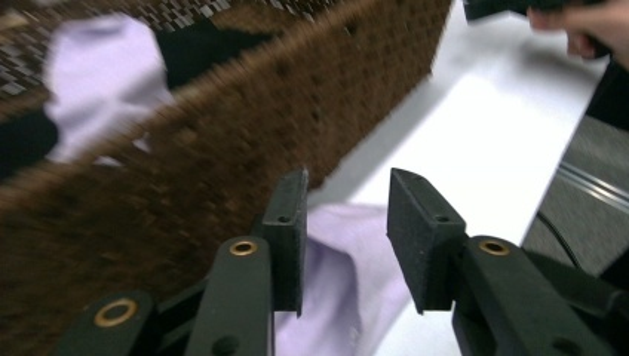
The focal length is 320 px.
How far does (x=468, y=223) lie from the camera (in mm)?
224

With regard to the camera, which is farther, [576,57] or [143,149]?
[576,57]

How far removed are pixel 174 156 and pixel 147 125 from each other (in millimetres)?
17

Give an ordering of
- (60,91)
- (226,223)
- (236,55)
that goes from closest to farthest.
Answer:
(226,223), (60,91), (236,55)

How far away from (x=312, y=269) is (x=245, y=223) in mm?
47

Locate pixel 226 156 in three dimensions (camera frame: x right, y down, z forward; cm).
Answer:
(-3.9, -1.0, 14.2)

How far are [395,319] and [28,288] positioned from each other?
16.4 centimetres

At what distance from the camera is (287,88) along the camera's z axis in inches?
5.98

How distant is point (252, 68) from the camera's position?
0.128 meters

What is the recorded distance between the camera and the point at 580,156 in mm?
1203

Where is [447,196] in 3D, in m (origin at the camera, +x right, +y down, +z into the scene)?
(0.097, 0.013, 0.236)

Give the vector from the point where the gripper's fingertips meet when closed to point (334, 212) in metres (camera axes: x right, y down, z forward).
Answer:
(0.003, 0.015, 0.094)

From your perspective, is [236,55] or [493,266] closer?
[493,266]

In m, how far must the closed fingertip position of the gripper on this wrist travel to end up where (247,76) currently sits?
0.062

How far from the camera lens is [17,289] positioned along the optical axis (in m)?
0.098

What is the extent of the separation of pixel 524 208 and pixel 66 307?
0.272m

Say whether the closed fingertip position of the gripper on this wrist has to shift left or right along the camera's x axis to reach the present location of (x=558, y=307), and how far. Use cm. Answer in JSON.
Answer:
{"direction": "right", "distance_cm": 2.9}

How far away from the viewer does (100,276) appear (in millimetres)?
120

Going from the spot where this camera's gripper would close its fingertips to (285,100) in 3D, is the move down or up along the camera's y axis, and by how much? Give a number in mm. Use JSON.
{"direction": "up", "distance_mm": 45}

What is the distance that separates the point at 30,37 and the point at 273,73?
0.256 m

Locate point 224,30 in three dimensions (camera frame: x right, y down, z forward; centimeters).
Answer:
(-9.0, -14.8, 32.1)

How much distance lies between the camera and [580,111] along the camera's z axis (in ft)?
1.008

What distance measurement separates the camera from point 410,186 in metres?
0.091

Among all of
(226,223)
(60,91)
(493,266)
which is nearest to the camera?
(493,266)

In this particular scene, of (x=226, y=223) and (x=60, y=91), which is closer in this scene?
(x=226, y=223)

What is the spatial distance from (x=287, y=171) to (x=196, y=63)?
0.521 feet

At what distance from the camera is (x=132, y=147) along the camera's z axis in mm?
103
